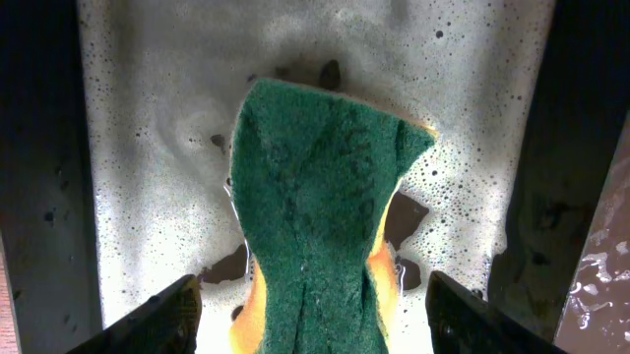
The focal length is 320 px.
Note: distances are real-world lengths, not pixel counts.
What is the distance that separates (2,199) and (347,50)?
12.6cm

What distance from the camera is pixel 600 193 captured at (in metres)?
0.100

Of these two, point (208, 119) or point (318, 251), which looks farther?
point (208, 119)

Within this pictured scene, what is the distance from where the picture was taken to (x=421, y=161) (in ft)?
0.431

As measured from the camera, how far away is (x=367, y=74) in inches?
4.93

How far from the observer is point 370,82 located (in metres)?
0.125

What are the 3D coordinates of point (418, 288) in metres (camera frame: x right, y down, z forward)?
(0.046, 0.051, 0.145)

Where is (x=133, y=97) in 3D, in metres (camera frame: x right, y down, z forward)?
(-0.074, -0.032, 0.128)

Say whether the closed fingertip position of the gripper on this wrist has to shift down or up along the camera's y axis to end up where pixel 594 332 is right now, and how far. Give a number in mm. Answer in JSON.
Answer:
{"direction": "down", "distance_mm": 45}

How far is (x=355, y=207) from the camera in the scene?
3.80 inches

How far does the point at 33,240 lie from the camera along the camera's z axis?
111mm

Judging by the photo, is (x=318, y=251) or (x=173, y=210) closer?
(x=318, y=251)

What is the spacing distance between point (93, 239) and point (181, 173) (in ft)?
0.162

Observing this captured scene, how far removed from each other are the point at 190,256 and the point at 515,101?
0.152 meters

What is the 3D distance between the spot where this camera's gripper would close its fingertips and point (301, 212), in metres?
0.023

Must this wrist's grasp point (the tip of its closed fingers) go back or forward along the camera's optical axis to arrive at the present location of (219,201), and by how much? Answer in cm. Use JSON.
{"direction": "forward", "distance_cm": 4.2}

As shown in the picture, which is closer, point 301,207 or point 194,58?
point 301,207

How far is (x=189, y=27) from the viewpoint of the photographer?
0.123 meters

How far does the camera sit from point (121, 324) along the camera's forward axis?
6.5 cm

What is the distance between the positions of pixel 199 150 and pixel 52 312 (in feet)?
0.267

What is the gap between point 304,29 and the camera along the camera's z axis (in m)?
0.122

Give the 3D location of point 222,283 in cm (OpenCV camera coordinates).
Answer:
(-4.3, 4.9, 14.6)

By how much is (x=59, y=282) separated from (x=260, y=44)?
0.120m

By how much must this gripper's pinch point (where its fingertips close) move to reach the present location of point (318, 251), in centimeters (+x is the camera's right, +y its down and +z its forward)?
(0.1, -1.1, 0.2)
